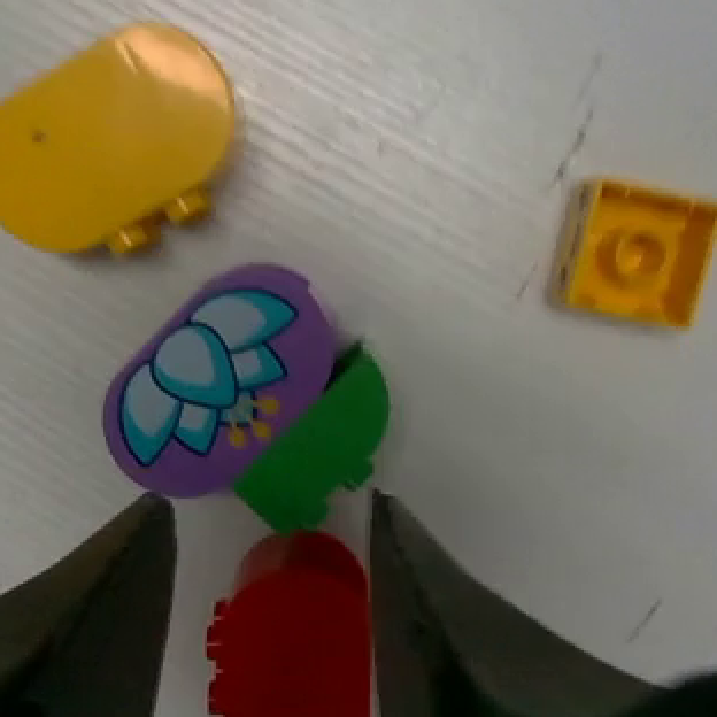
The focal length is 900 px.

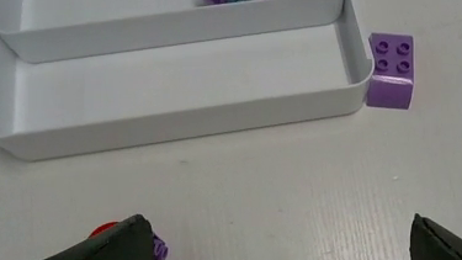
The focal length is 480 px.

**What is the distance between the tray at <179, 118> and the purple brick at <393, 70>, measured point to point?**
6.3 inches

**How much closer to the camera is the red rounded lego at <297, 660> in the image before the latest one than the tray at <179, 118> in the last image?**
3.8 inches

